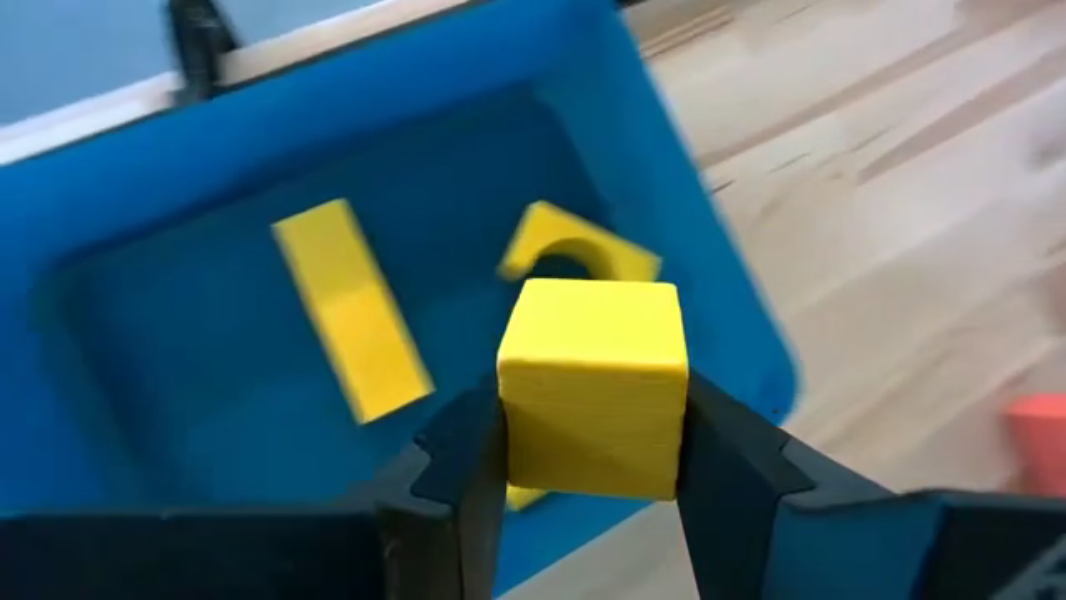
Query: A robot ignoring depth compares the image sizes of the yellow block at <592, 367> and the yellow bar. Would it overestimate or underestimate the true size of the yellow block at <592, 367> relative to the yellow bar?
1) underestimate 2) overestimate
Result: 2) overestimate
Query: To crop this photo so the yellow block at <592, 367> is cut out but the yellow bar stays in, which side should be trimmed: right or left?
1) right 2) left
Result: 1) right
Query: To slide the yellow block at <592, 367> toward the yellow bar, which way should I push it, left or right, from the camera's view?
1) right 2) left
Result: 2) left
